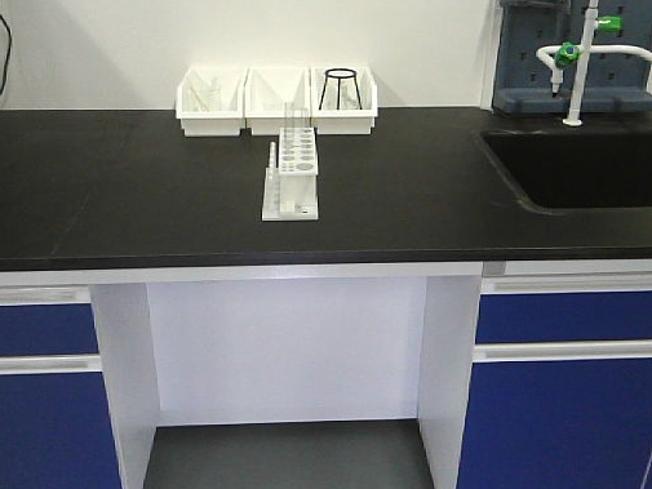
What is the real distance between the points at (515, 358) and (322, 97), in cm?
80.7
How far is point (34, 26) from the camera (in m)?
1.613
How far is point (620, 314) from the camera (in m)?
1.135
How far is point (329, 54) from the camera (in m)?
1.633
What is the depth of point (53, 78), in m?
1.666
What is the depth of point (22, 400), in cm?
118.3
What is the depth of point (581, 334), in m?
1.156
